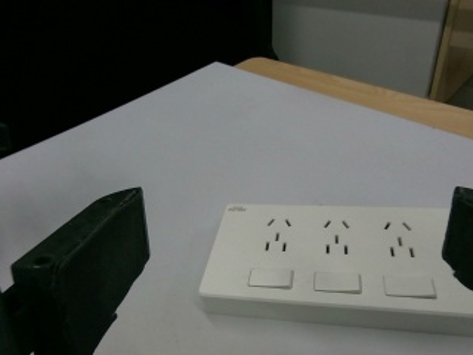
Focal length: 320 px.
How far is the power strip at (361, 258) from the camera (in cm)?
23.7
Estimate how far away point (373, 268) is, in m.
0.21
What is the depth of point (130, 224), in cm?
8.4
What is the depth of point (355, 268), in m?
0.21
